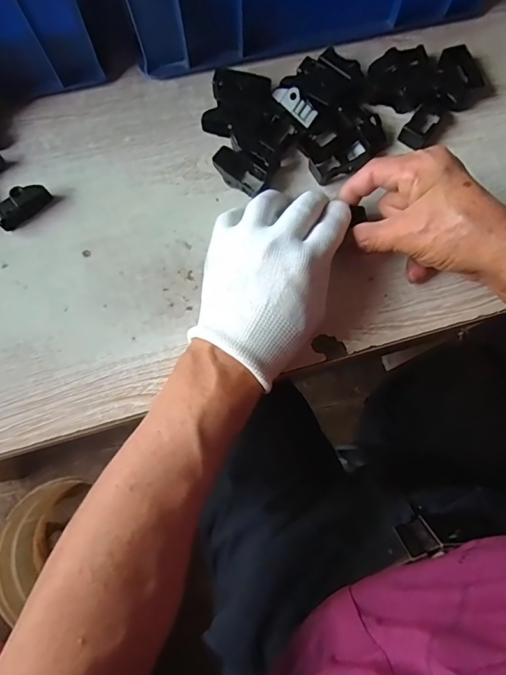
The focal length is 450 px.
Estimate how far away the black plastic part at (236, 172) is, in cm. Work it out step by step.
Opposite edges: (218, 149), (259, 193)
Actual size ≈ 5.1 cm
Size in the image = √((259 − 218)² + (193 − 149)²) = 60 px
Distance = focal length × actual size / size in the image = 450 × 5.1 / 60 = 38.2 cm
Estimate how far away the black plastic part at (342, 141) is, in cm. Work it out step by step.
Opposite edges: (304, 156), (378, 116)
Actual size ≈ 7.3 cm
Size in the image = √((378 − 304)² + (156 − 116)²) = 84 px
Distance = focal length × actual size / size in the image = 450 × 7.3 / 84 = 39.1 cm
